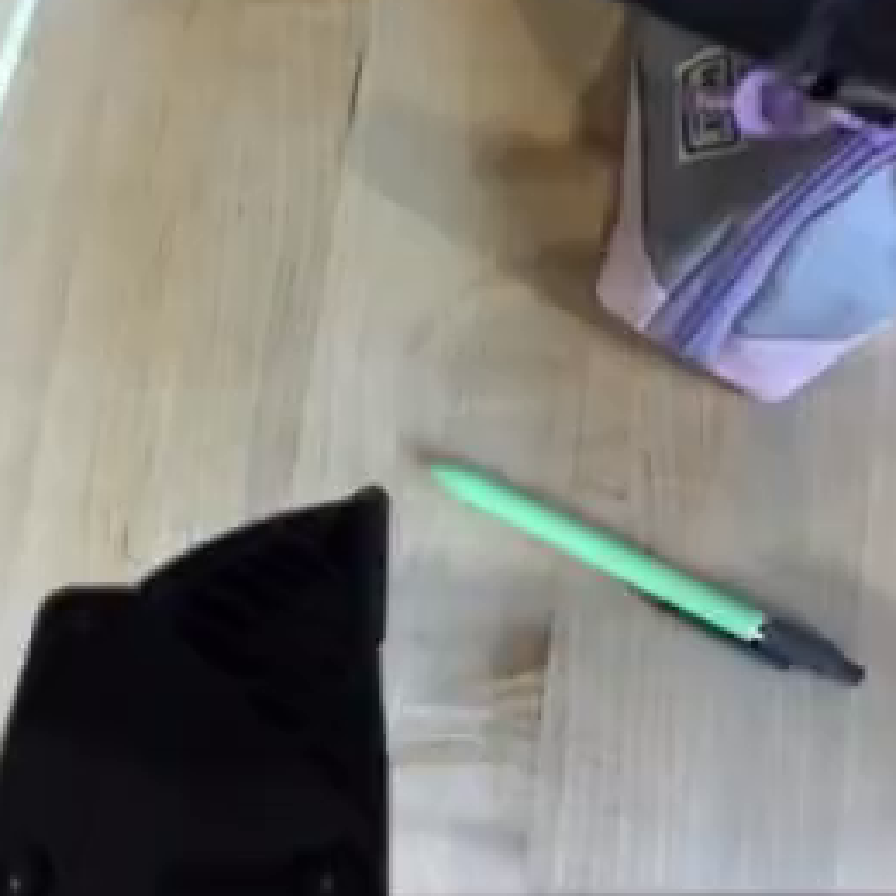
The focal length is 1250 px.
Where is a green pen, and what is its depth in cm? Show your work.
Position in the image: (773, 635)
Endpoints: (436, 478), (860, 679)
Size in pixels = sqrt((860 - 436)^2 + (679 - 478)^2) = 469 px
Actual size: about 14.3 cm
Distance from the camera = focal length * actual size / size in pixels = 1250 * 14.3 / 469 = 38.1 cm
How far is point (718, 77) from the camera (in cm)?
35.2
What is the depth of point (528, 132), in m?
0.427
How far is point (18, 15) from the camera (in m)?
0.458
